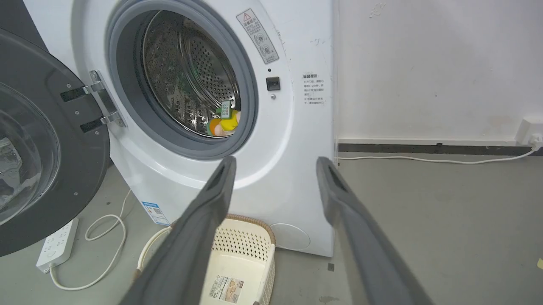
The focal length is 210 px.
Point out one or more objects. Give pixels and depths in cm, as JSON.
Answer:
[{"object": "white wall", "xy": [424, 64], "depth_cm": 68.9}, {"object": "plush laundry", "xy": [224, 122], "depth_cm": 57.3}, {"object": "white power strip", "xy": [57, 245], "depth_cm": 69.4}]

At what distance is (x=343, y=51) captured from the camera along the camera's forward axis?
747 millimetres

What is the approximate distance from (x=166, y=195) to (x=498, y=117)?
115.2cm

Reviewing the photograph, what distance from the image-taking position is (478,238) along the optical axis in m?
0.530

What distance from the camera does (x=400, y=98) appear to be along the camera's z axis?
77.0cm

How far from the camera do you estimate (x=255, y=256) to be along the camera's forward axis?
0.580 meters

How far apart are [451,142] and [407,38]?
0.444m

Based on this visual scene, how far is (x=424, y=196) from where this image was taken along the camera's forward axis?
2.234ft

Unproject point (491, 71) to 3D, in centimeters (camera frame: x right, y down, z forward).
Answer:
(72.8, -26.0, 63.7)

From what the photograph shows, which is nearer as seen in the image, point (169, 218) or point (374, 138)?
point (169, 218)

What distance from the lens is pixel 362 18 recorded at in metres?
0.675

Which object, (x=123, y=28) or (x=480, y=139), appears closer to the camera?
(x=123, y=28)

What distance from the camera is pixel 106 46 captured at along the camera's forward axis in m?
0.410

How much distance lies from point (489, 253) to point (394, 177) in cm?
34.2

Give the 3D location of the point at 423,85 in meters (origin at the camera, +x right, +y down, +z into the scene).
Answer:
(0.550, -0.234, 0.724)

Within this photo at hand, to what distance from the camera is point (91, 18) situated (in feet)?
1.260

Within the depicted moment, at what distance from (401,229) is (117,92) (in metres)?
0.834

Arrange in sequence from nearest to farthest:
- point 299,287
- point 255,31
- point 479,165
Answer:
point 255,31
point 299,287
point 479,165
